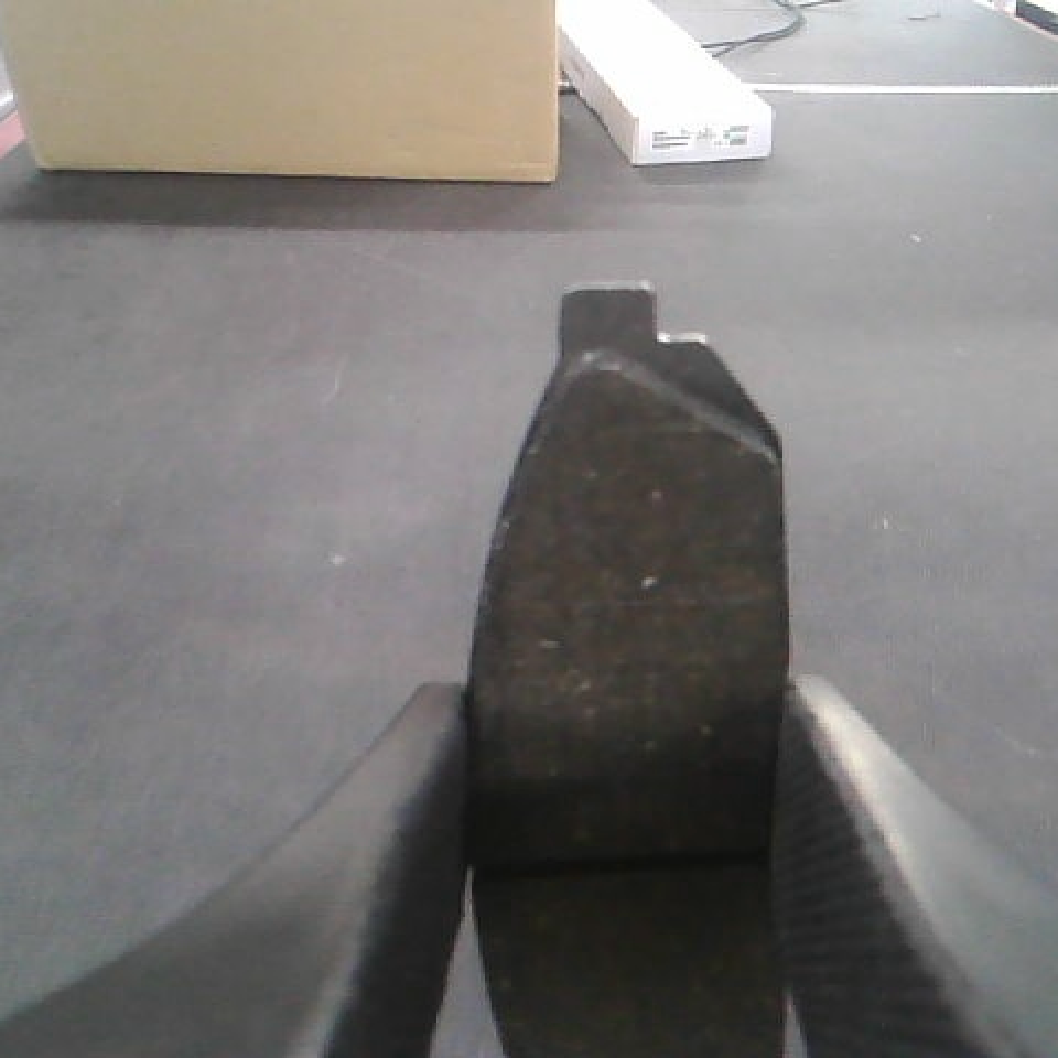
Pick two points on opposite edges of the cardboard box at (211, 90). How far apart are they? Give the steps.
Actual span ≈ 44.1 cm
Endpoints: (16, 90), (556, 90)
Span in pixels = 556 − 16 = 540 px
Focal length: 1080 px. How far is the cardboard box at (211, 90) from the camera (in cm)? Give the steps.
Depth = focal length × actual span / span in pixels = 1080 × 44.1 / 540 = 88.2 cm
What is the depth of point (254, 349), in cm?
68.9
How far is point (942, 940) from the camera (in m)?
0.08
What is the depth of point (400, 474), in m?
0.58
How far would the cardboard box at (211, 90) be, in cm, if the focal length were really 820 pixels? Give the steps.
Depth = focal length × actual span / span in pixels = 820 × 44.1 / 540 = 67.0 cm
